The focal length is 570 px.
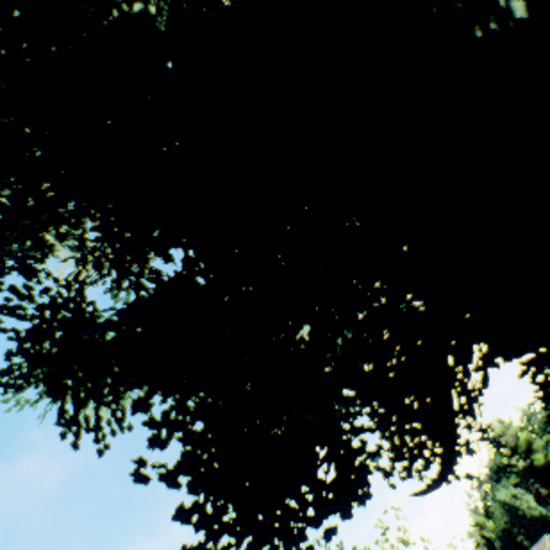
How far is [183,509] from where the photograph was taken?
1681 cm

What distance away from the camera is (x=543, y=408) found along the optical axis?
3142 inches

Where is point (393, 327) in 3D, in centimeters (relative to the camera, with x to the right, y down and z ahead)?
(231, 93, 1106)

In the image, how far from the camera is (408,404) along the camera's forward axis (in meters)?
13.6

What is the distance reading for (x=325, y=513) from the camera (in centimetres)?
1332

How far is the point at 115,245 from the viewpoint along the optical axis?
643 inches

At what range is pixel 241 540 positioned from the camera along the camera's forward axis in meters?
13.5

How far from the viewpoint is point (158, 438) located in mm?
11564

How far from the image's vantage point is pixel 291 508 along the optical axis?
13228 mm

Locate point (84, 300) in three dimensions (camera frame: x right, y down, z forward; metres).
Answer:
(-5.18, 0.58, 16.13)

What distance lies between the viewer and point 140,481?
16005 millimetres

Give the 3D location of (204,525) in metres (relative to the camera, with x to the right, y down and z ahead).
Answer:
(-1.78, 6.37, 15.83)
